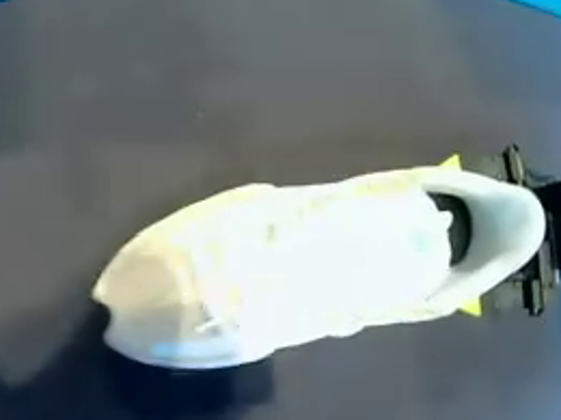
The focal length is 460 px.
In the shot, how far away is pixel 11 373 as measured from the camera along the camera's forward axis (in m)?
0.248

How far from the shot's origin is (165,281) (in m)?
0.230

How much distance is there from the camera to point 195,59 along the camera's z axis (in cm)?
33.6

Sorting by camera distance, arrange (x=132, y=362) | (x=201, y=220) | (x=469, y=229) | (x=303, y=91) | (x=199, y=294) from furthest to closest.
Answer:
(x=303, y=91) → (x=469, y=229) → (x=132, y=362) → (x=201, y=220) → (x=199, y=294)

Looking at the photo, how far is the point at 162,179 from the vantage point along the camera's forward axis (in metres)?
0.308

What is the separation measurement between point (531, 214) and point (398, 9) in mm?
253

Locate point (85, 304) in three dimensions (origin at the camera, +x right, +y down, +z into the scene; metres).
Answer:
(-0.127, 0.060, 0.274)

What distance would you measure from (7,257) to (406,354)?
0.307 metres

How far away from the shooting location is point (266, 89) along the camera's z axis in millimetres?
349

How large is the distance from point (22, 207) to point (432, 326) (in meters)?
0.326

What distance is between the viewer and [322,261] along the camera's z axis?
0.236 metres

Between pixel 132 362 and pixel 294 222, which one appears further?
pixel 132 362

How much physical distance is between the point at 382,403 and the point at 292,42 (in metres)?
0.300

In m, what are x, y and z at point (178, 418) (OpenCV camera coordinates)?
(-0.067, 0.140, 0.278)

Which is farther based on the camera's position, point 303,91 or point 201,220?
point 303,91

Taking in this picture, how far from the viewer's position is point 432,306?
251mm

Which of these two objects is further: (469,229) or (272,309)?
(469,229)

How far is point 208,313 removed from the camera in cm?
22.5

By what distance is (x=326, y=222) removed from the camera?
244mm

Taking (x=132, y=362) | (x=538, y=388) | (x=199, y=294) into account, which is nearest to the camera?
(x=199, y=294)

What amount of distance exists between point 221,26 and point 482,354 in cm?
35.4

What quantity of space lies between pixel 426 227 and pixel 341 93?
16.0cm

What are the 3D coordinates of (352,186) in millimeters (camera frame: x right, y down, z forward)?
(42, -15, 267)
